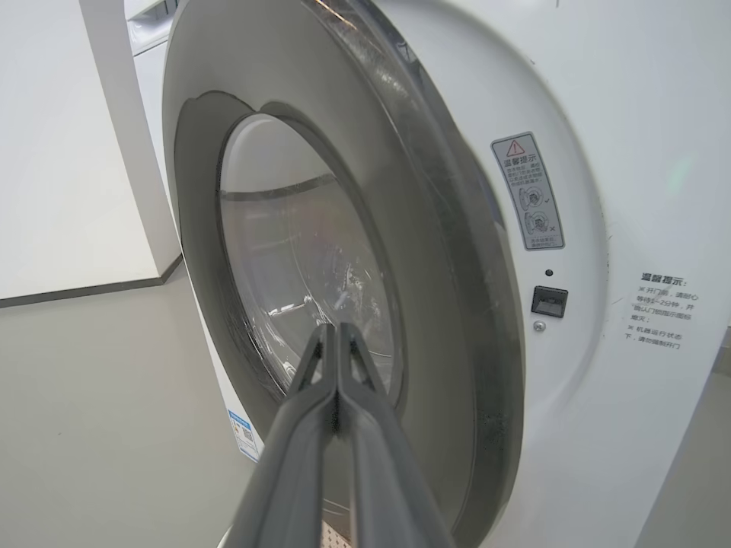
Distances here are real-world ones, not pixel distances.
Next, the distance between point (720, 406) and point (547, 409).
0.784 meters
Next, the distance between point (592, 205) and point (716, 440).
0.789 meters
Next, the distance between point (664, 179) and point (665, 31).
0.075 meters
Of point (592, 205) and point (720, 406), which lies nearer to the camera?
point (592, 205)
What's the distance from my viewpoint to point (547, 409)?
0.330 meters
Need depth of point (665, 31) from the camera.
0.207 meters
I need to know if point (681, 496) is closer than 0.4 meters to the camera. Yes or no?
no
